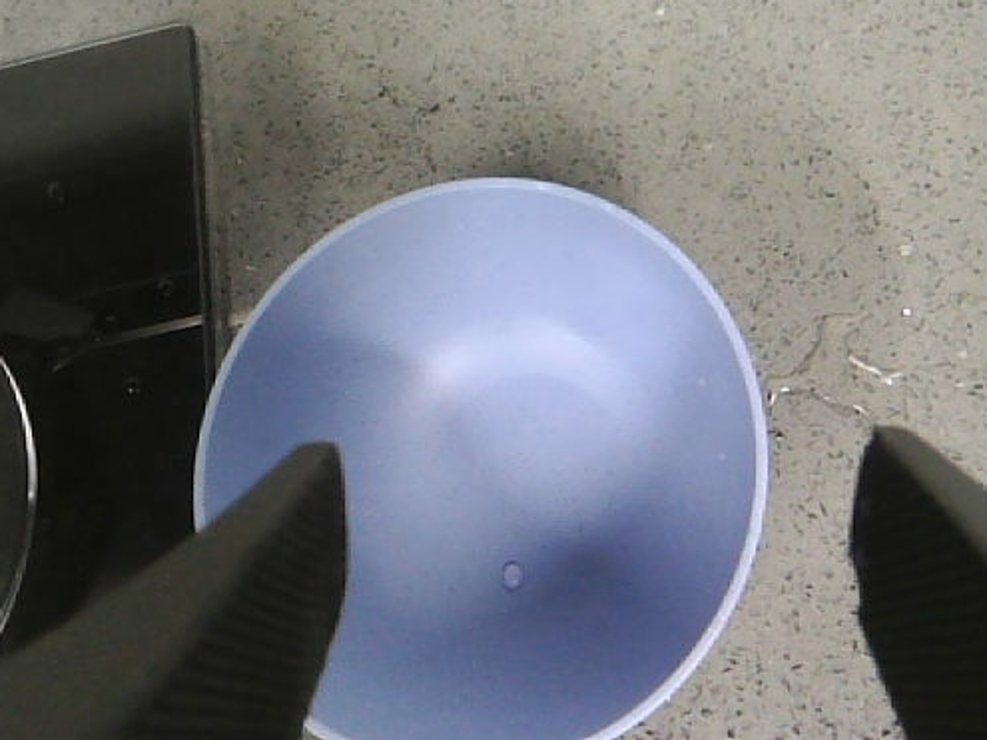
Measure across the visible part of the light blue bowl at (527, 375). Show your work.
Physical size ≈ 14.8 cm
Edges: (198, 459), (766, 459)
Size in pixels = 766 - 198 = 568 px
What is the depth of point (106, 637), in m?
0.074
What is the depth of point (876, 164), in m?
0.337
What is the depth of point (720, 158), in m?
0.345
